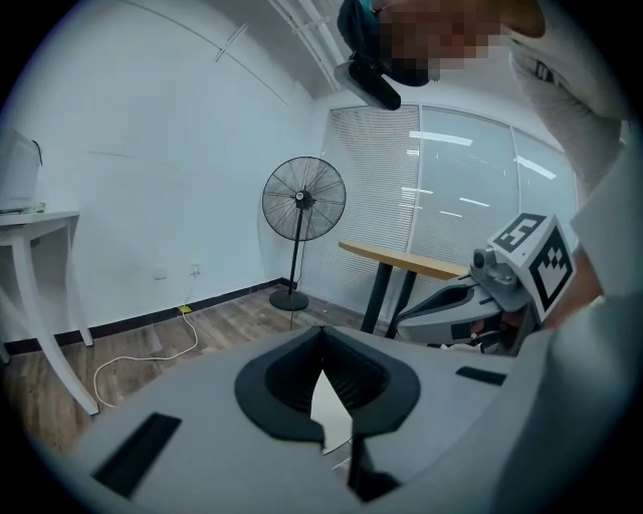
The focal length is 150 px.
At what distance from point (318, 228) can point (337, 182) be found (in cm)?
46.2

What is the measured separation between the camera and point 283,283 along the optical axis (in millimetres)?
2046

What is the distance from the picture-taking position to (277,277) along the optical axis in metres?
1.999

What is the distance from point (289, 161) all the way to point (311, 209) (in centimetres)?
52.7

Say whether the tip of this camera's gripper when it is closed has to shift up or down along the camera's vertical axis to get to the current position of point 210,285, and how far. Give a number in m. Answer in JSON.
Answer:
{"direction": "down", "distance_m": 0.222}

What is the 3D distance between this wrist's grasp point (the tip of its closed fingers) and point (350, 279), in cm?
162.4

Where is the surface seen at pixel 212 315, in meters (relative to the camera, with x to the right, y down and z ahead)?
(-0.922, 0.517, 1.070)

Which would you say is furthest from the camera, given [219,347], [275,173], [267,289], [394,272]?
[267,289]

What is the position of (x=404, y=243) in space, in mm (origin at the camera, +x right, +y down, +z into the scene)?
(831, -114, 1418)

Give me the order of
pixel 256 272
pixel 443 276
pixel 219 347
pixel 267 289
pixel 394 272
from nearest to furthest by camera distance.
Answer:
pixel 443 276
pixel 219 347
pixel 394 272
pixel 256 272
pixel 267 289

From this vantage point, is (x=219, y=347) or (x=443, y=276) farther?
(x=219, y=347)

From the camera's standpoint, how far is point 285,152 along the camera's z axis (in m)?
1.585

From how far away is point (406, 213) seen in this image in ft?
4.546

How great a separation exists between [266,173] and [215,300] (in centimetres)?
138.0

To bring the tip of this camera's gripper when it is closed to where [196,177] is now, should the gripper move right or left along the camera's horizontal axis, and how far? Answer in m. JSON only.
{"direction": "left", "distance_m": 0.937}

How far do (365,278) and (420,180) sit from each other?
1.190m

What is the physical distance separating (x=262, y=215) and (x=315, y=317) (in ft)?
3.945

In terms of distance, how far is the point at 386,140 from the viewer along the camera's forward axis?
138.4cm

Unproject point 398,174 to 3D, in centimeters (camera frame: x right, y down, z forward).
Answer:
(79.9, -84.5, 138.1)

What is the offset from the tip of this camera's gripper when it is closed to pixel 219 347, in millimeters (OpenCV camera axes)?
(-677, 559, 681)

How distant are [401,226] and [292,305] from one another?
4.515 feet

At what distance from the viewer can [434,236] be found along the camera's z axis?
1.283m

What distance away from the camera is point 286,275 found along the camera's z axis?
2.040m

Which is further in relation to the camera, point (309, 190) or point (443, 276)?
point (309, 190)

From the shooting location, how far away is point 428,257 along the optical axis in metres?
1.319

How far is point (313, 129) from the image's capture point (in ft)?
5.630
